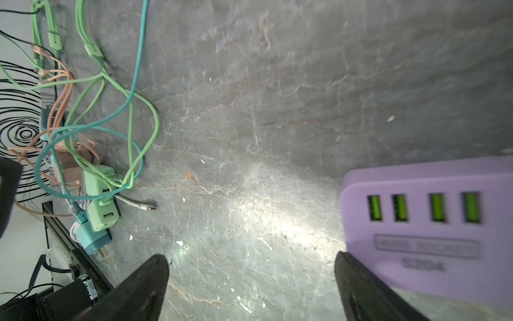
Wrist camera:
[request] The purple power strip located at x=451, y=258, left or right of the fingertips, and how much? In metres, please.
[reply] right 0.087
